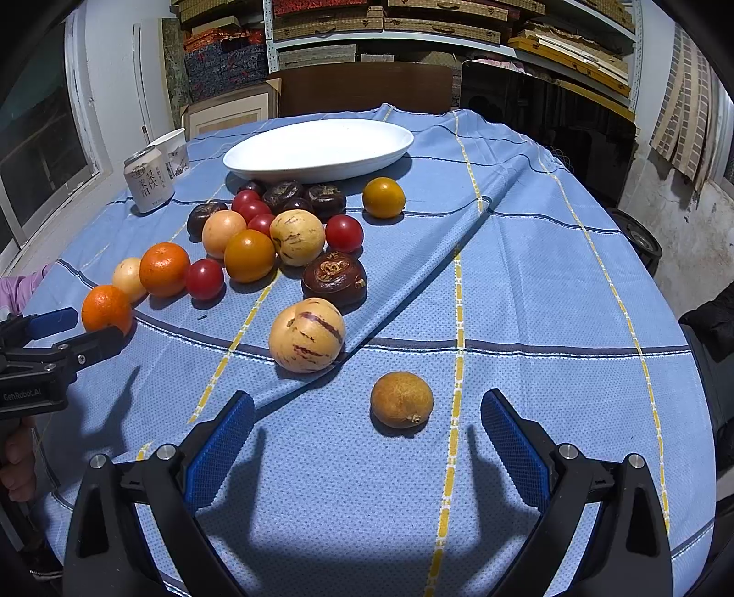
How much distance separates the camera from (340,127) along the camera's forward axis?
15.85 inches

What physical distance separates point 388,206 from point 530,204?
171 mm

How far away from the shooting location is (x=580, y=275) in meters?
0.196

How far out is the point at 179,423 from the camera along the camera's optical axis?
12.6 cm

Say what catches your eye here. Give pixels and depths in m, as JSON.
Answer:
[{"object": "small brown fruit", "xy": [401, 400], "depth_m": 0.117}, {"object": "striped yellow fruit", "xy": [306, 334], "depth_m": 0.126}]

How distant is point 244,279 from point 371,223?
12.0 cm

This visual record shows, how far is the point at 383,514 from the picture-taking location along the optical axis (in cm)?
10.2

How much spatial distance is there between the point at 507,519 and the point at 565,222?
0.955ft

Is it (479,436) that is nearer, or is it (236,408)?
(236,408)

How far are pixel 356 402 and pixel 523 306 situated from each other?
130 millimetres

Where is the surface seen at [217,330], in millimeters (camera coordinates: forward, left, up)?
(169, 101, -12)

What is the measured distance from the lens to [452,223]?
0.220 meters

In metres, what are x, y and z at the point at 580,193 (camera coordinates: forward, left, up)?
(0.289, -0.298, 0.168)

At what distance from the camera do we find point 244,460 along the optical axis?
4.62 inches

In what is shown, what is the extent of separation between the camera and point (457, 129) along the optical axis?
17.97 inches

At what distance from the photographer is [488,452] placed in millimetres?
118

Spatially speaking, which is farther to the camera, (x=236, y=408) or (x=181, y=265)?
(x=181, y=265)
